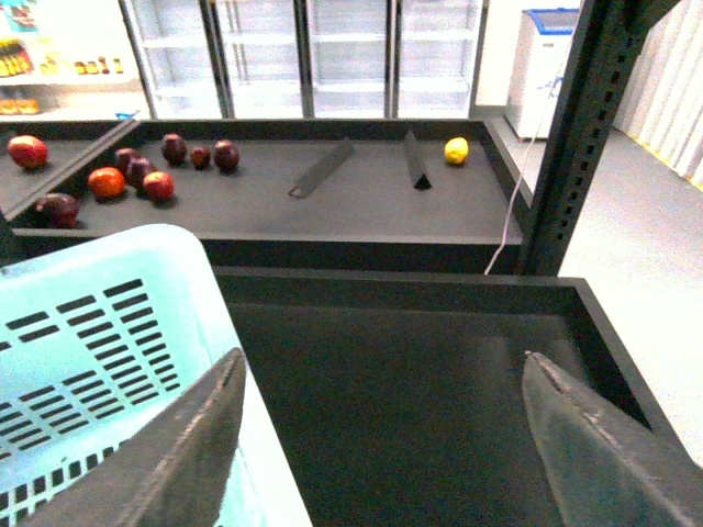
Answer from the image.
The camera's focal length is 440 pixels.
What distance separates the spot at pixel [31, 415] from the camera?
approximately 33.2 centimetres
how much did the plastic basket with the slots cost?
can't tell, the photo doesn't show what it cost.
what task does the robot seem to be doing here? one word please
sorting
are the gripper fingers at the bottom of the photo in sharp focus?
no, they look blurry compared with the stuff further back.
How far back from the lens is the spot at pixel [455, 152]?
approximately 127.9 centimetres
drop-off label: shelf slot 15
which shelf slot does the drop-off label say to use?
it says to use shelf slot 15.
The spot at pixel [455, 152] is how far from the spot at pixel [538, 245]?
approximately 59.2 centimetres
